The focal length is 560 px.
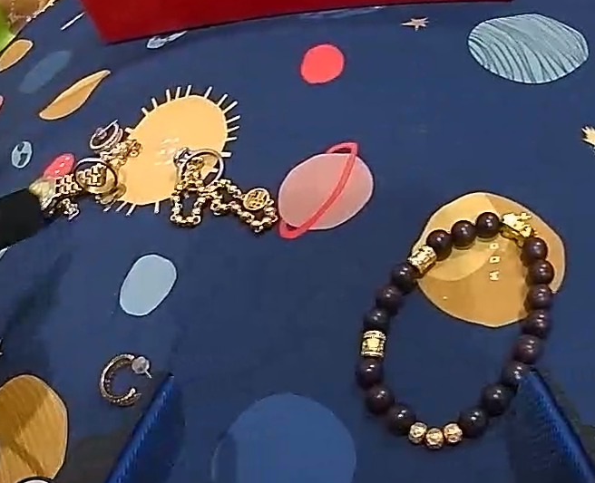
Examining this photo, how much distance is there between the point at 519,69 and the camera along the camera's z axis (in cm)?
20.1

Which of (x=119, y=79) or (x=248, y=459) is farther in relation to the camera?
(x=119, y=79)

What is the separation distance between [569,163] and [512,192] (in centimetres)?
2.4

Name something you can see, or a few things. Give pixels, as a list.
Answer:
- gold chain [221,196]
- dark bead bracelet [537,298]
- hoop earring [119,378]

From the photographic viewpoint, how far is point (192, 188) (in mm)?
220

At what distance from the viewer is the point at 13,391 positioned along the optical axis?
19.1 cm

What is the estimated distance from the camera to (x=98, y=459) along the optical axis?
0.282 ft

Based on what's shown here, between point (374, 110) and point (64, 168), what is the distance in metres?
0.15

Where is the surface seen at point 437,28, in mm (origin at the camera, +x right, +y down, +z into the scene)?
(60, -93, 227)

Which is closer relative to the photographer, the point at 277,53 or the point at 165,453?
the point at 165,453

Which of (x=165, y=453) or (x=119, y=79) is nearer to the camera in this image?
(x=165, y=453)

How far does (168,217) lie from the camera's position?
217 mm

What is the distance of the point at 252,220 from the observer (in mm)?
199

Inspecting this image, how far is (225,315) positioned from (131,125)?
0.419 ft

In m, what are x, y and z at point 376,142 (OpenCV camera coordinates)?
(0.029, -0.036, 0.203)

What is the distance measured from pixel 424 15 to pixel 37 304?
208 mm

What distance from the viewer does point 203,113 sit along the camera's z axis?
0.809 ft

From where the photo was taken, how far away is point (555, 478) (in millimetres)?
87
